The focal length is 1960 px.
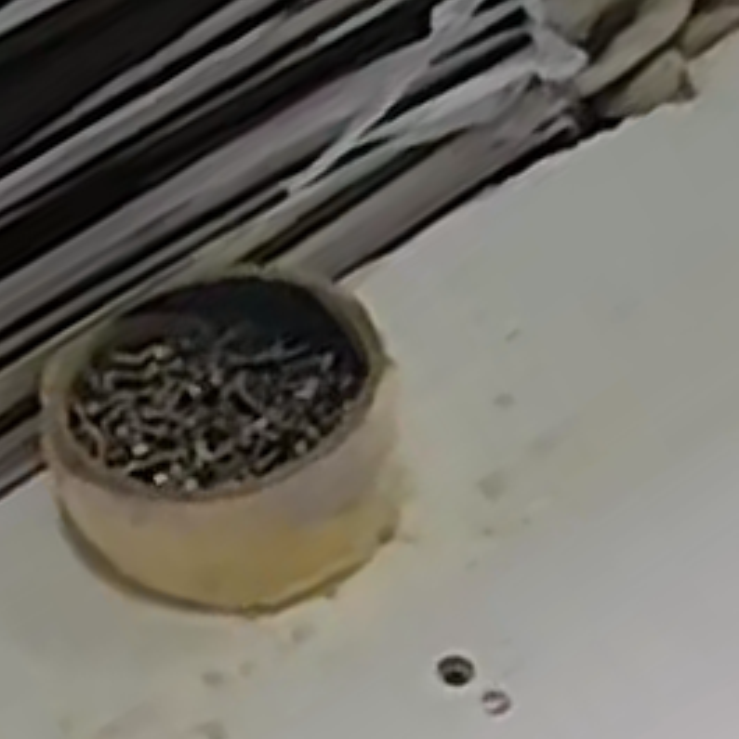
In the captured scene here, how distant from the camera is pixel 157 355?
1.657 feet

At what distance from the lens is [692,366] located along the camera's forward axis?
0.526 m

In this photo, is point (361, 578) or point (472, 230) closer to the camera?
point (361, 578)

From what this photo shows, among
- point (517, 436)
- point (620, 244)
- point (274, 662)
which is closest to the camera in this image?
point (274, 662)

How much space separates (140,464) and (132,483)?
0.023 metres

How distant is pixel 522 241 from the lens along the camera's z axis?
565 millimetres

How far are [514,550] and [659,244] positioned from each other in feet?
0.400

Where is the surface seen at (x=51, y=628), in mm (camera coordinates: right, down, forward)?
(-77, 63, 470)

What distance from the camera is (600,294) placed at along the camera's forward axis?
547 millimetres

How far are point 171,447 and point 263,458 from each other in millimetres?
23

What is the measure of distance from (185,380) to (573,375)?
0.341 feet

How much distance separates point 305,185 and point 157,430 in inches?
3.08

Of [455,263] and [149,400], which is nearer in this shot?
[149,400]

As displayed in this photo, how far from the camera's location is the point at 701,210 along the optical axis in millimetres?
573

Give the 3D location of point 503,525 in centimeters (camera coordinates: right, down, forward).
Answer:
(3.3, 3.9, 48.7)

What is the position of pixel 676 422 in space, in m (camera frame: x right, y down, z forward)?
(0.079, 0.014, 0.511)

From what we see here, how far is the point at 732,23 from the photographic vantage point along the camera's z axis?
64.3 centimetres

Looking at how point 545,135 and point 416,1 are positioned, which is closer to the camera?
point 416,1

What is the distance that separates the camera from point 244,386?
49.9cm

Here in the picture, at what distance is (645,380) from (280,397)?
0.326 feet

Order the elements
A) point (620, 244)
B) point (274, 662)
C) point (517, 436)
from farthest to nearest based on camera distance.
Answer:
point (620, 244) → point (517, 436) → point (274, 662)

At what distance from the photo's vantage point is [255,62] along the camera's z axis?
1.634 feet

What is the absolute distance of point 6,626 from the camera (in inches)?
18.47
